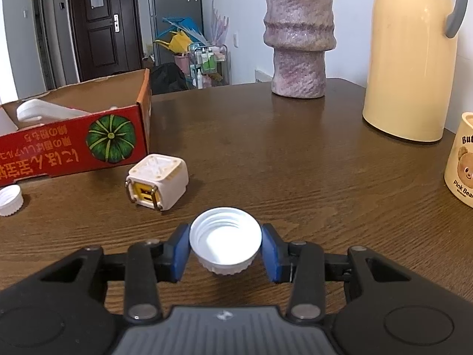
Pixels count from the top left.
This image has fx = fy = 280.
Question: When swapping the loose cap at (7, 200) and the small white cube at (157, 183), which object travels toward the left of the frame: the loose cap at (7, 200) or the small white cube at (157, 183)?
Answer: the small white cube

Question: If the image were mirrored left-to-right, which side would the loose cap at (7, 200) be on relative to the white bottle cap at (225, 240), left or right?
Answer: right

Question: If both were identical tools, which would look smaller to this wrist camera, the white bottle cap at (225, 240) or the small white cube at (157, 183)?
Answer: the small white cube

Question: A gripper starting at the camera moves straight at a fixed speed. Which of the white bottle cap at (225, 240) or the loose cap at (7, 200) takes less time to reach?
Answer: the white bottle cap

Question: Someone directly in front of the camera, looking back at it, wants to face the red carton at (49, 153). Should they turn left or right?
Answer: right

Question: Would turning the camera to the right make the small white cube at (157, 183) drift toward the edge of the frame?
Answer: yes

